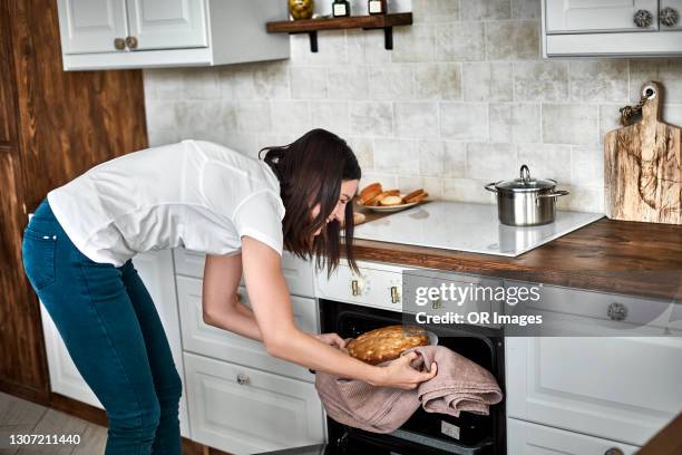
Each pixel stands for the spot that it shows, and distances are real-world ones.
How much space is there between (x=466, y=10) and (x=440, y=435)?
1.36 metres

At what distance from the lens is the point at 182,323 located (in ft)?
10.8

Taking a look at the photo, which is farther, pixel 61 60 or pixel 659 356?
pixel 61 60

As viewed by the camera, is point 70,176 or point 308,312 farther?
point 70,176

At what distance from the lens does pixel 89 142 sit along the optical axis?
3.79m

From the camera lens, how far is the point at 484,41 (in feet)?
9.82

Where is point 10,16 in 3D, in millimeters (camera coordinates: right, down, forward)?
(-1255, -802, 3525)

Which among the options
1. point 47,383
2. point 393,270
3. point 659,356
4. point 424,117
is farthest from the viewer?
point 47,383

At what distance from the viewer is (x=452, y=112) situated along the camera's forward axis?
3.12m

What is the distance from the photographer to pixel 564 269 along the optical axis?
7.50 feet

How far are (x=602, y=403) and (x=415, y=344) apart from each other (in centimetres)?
49

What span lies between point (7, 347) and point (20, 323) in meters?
0.19

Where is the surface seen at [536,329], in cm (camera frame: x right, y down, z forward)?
(50, 26, 236)

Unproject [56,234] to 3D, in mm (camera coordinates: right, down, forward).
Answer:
(-690, 18, 2250)

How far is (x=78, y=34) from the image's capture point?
3.52 meters

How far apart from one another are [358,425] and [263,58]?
1502mm

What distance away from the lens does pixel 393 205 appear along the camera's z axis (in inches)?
121

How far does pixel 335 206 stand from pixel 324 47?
143 cm

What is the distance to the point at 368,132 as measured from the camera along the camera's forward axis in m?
3.35

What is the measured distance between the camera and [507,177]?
3.06 meters

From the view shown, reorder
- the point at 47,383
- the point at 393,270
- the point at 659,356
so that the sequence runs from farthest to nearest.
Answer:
the point at 47,383 → the point at 393,270 → the point at 659,356

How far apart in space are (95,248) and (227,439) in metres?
1.24

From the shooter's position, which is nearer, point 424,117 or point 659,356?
point 659,356
